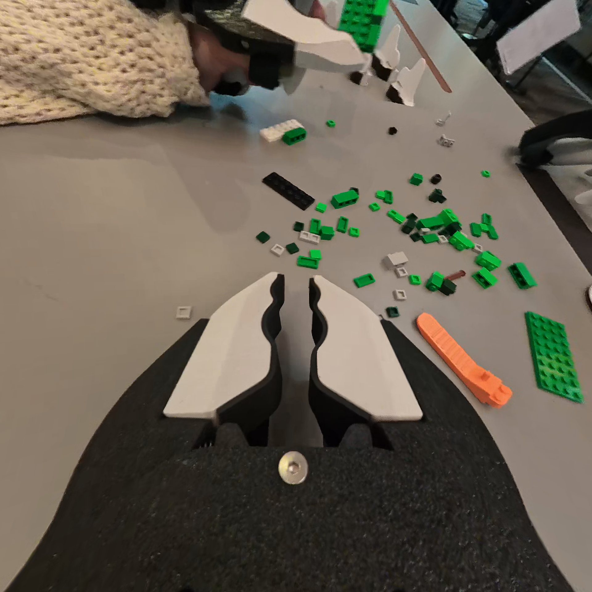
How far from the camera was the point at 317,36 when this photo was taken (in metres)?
0.176

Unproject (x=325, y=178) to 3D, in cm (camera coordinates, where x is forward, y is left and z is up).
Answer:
(24.4, -2.9, 11.6)

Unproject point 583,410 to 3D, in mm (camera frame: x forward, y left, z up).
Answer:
(179, -207, -83)

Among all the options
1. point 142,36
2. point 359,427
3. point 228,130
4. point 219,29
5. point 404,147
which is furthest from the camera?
point 404,147

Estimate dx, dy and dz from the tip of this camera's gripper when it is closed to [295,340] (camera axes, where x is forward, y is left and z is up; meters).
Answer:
(0.020, 0.000, -0.039)

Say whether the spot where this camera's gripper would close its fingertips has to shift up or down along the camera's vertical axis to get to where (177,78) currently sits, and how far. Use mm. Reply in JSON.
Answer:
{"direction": "up", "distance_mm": 173}

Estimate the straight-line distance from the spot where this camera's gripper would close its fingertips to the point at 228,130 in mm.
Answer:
201

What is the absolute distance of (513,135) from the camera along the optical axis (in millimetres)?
371

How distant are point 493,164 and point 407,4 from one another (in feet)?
2.548

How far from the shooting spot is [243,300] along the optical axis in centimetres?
10.5

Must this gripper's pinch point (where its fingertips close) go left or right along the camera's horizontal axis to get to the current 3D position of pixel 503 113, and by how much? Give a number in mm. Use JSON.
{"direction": "right", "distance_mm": 388}

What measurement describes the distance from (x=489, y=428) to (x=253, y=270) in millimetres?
188

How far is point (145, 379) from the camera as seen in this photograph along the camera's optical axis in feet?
0.233

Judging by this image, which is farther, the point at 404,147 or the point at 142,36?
the point at 404,147

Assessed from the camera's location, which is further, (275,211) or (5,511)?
(275,211)

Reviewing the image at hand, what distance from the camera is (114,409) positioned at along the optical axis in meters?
0.063

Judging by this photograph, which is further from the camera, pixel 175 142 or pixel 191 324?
pixel 175 142

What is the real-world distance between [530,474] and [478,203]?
0.250 metres

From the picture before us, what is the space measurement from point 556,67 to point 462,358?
5.669 meters

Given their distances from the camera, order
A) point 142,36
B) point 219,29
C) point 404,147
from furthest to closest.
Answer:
point 404,147 > point 142,36 > point 219,29

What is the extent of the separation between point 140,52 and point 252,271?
0.649 feet

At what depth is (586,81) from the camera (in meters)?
3.132

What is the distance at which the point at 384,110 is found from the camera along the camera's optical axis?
32.9 centimetres

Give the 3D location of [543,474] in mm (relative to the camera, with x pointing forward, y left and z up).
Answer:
(153, -153, -110)

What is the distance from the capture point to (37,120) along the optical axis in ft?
0.667

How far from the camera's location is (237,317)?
0.311 feet

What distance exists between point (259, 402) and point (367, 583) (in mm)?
40
